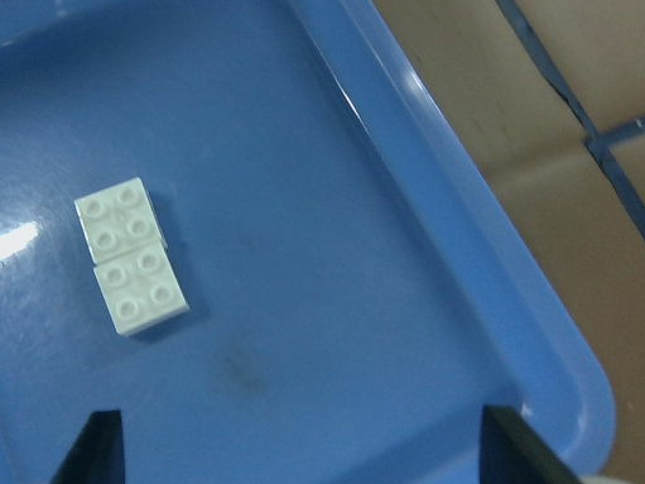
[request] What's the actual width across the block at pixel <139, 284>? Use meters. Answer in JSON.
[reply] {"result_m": 0.031}
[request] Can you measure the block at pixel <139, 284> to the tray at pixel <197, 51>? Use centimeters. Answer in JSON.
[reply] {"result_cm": 13.1}
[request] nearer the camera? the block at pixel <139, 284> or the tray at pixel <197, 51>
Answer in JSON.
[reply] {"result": "block"}
